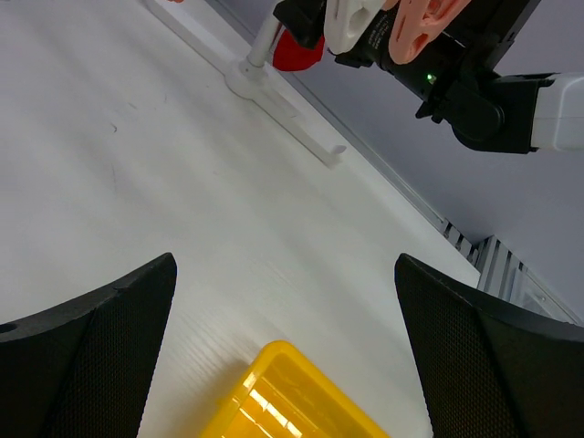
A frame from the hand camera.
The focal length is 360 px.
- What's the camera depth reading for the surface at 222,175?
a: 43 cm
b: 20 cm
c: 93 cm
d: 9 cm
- a
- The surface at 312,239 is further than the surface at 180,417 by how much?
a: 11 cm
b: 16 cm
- b
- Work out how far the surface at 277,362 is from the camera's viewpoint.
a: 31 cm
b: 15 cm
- a
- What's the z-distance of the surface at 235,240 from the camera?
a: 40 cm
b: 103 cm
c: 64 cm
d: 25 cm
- a
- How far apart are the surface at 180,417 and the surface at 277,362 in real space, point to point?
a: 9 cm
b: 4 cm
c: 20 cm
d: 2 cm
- a
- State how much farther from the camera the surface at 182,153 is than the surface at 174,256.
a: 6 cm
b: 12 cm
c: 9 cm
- a
